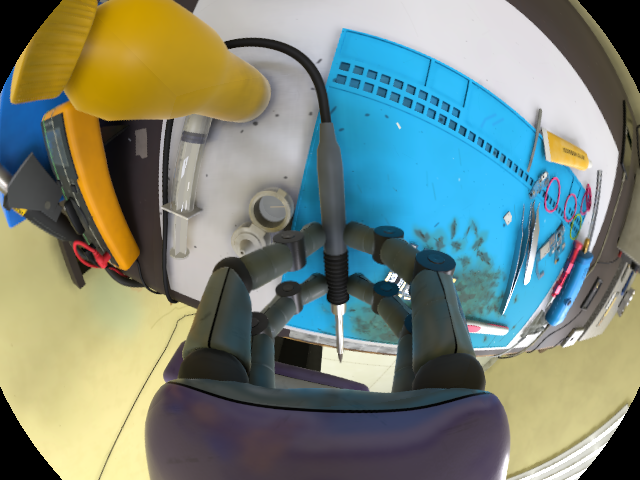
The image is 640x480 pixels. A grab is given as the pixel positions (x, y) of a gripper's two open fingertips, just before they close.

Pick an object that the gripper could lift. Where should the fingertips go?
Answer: [[563, 179], [564, 126]]

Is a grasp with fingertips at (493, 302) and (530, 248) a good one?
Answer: No

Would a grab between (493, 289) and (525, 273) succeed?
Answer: Yes

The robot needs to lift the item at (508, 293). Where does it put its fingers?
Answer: [[503, 271], [523, 264]]

